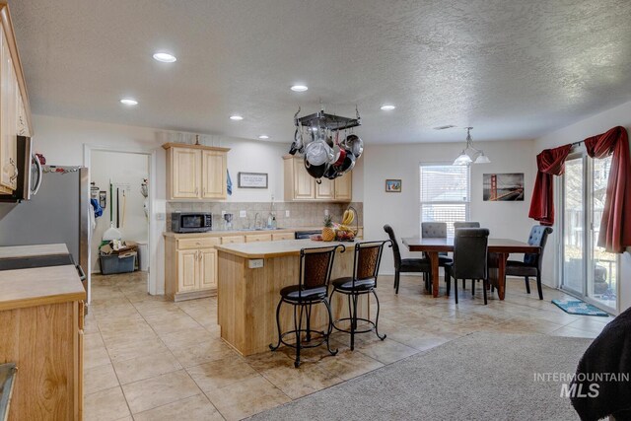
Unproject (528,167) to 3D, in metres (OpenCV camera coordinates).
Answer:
(3.70, -0.75, 6.40)

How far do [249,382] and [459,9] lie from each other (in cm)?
281

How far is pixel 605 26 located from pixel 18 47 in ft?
12.7

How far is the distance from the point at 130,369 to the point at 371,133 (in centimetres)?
438

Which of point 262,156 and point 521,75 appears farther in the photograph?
point 262,156

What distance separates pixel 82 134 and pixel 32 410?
13.5 feet

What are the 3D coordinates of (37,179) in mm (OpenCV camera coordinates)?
(-2443, -269, 3246)

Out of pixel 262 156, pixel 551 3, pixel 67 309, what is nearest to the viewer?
pixel 67 309

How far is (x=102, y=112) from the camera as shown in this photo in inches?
173

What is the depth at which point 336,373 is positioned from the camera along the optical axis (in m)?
2.86

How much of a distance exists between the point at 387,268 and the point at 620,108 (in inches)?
160

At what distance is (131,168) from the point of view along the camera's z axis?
7.50 metres

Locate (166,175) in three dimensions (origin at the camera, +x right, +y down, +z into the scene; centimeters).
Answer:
(-219, -52, 540)

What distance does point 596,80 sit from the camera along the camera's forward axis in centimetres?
333

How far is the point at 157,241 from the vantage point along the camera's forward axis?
5375mm

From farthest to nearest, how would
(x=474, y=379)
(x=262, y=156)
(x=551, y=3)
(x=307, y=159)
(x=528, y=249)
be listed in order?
(x=262, y=156) → (x=528, y=249) → (x=307, y=159) → (x=474, y=379) → (x=551, y=3)

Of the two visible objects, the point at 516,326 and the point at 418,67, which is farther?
the point at 516,326

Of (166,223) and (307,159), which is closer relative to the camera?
(307,159)

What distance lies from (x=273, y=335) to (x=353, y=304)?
831 millimetres

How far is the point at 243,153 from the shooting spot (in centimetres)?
618

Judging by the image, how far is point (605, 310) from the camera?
4.52m

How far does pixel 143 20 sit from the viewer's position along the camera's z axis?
2.22m

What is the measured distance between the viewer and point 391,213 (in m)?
6.87
